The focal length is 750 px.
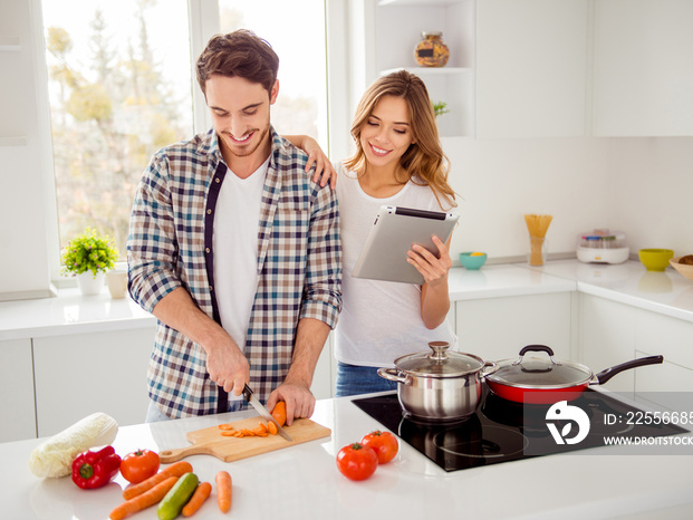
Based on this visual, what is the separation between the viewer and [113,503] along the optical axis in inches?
49.9

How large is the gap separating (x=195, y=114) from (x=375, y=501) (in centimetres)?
242

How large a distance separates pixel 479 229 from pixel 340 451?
95.7 inches

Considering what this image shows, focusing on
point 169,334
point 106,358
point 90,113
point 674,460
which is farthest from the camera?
point 90,113

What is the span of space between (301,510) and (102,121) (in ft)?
7.98

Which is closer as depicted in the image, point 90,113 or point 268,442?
point 268,442

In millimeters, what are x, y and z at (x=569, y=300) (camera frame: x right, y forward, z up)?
(940, 3177, -171)

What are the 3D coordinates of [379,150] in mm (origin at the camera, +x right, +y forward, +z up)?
(89, 2006, 292)

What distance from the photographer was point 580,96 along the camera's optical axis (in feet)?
11.3

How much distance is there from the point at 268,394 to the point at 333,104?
79.1 inches

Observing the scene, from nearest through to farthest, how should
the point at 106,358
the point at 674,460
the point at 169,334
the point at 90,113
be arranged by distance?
the point at 674,460
the point at 169,334
the point at 106,358
the point at 90,113

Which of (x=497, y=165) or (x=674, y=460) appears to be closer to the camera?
(x=674, y=460)

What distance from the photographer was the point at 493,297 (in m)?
3.06

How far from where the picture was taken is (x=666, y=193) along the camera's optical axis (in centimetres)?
349

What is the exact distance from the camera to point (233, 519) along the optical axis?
120 cm

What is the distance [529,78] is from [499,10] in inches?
12.8

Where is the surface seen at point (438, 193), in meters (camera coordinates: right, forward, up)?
(0.25, 2.05, 0.18)

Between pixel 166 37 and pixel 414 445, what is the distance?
2423 millimetres

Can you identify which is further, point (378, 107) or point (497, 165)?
point (497, 165)

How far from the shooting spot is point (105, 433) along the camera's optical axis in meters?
1.44

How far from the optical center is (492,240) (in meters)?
3.66

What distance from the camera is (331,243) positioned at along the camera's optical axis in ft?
6.01

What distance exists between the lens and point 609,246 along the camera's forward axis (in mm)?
3585
